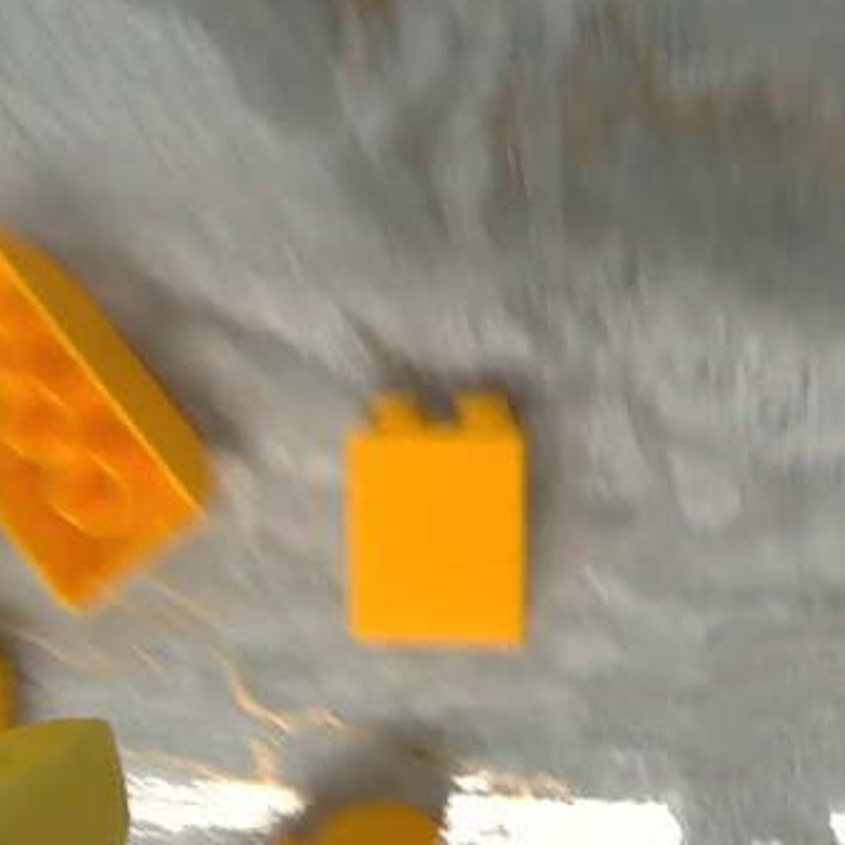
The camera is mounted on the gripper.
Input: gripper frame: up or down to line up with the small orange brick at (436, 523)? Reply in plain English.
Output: In the gripper's frame, pointing straight at the small orange brick at (436, 523) requires the gripper to move down.
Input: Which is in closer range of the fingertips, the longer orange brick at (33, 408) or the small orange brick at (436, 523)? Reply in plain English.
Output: Of the longer orange brick at (33, 408) and the small orange brick at (436, 523), the one the claw is nearest to is the small orange brick.
